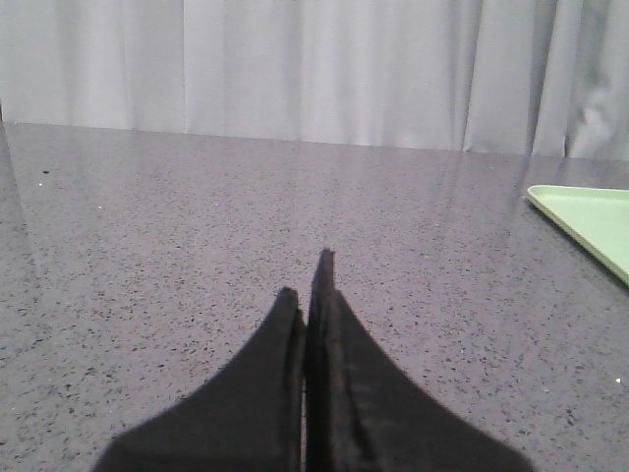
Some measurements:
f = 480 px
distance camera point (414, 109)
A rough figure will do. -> 738 mm
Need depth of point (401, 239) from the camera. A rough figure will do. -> 415 mm
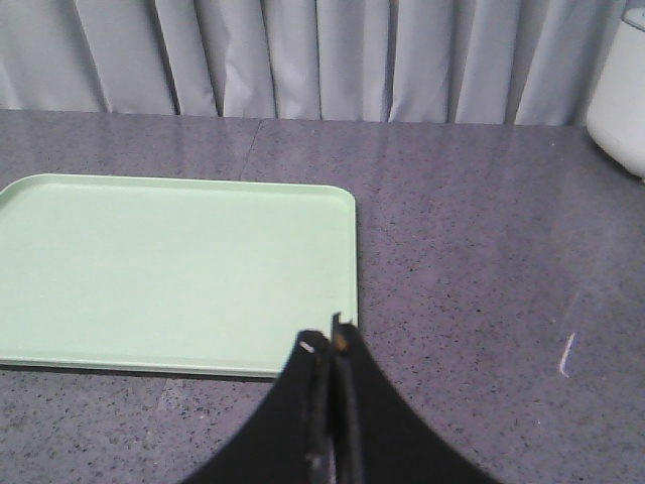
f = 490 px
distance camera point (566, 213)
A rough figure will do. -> 529 mm
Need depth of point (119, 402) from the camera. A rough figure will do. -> 329 mm
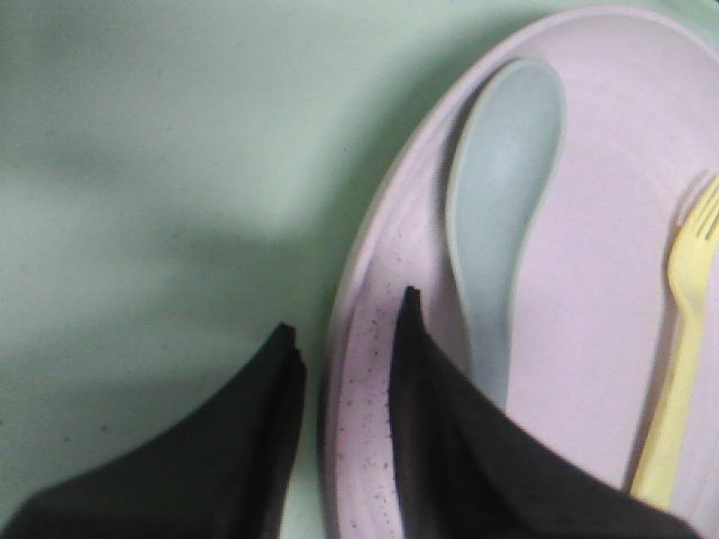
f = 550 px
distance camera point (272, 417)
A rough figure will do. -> 94 mm
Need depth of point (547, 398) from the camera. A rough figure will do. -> 184 mm
